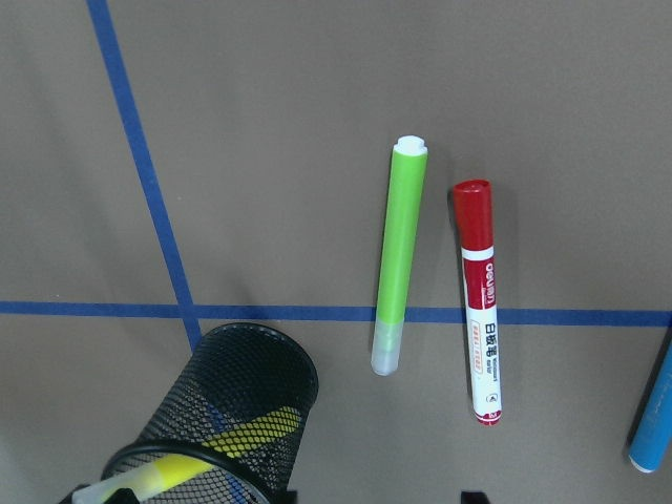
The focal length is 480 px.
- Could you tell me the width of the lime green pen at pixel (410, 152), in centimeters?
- around 1.5 cm
